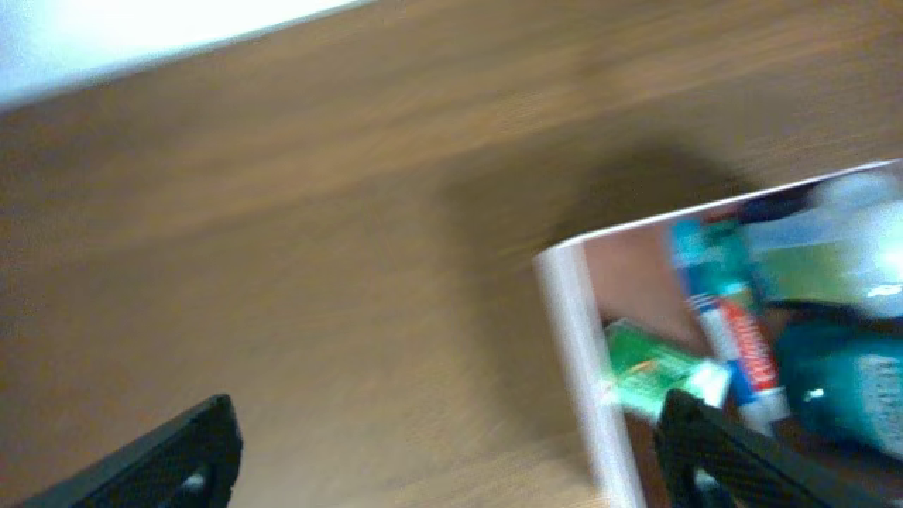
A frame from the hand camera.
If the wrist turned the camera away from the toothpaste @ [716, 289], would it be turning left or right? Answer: Left
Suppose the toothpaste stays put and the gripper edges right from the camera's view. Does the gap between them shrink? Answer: Yes
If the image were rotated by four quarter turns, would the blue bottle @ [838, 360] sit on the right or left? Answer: Right
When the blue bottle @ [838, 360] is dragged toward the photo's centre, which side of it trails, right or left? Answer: Right
